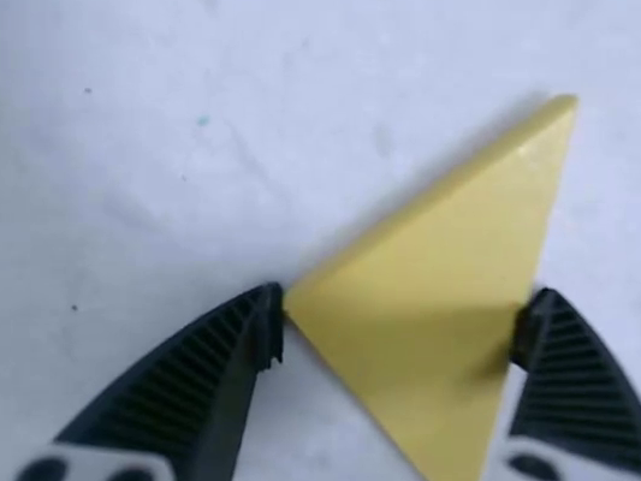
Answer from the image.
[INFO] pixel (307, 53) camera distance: 120 millimeters.
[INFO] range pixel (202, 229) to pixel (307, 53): 48 millimeters.
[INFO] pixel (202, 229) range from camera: 131 millimeters.
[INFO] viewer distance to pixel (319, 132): 125 millimeters.
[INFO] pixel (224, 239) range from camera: 132 millimeters.
